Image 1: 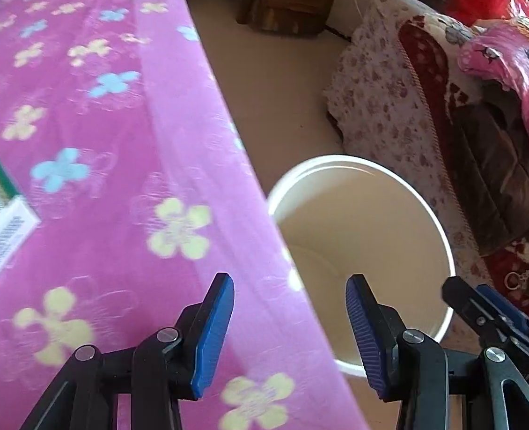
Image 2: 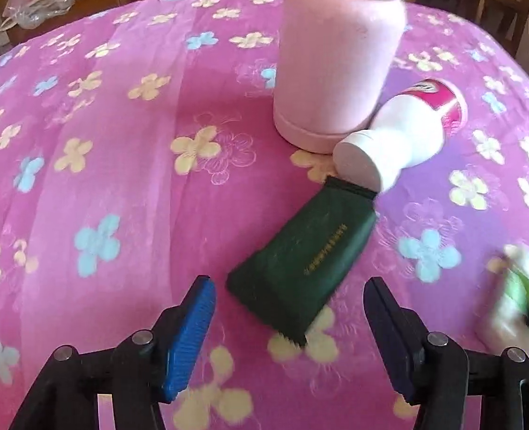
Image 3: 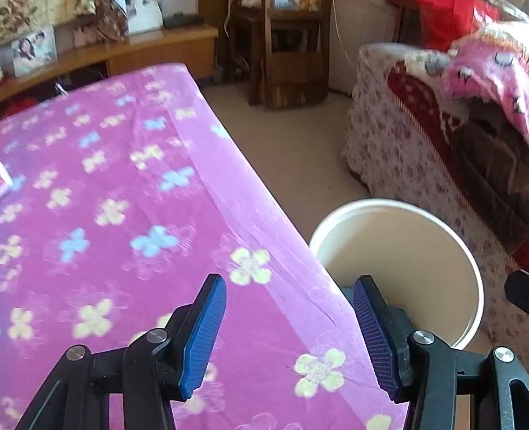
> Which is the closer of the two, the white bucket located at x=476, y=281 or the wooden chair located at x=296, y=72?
The white bucket, it seems.
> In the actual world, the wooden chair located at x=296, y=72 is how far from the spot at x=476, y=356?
142.2 centimetres or so.
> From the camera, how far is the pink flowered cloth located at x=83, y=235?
Roughly 26.0 centimetres.
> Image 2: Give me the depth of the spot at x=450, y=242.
Roughly 15.8 centimetres from the viewpoint.
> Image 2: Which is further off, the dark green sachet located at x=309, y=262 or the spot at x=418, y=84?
Farther: the spot at x=418, y=84
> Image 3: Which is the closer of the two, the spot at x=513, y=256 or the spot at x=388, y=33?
Looks like the spot at x=513, y=256.
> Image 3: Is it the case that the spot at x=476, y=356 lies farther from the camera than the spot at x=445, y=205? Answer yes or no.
No.
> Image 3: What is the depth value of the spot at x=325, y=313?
Depth: 21.7 centimetres.
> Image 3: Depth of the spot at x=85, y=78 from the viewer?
Roughly 114.9 centimetres from the viewpoint.
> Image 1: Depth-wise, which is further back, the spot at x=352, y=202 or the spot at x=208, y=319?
The spot at x=352, y=202 is further.
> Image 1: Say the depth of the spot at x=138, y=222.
The spot at x=138, y=222 sits about 15.7 centimetres away.
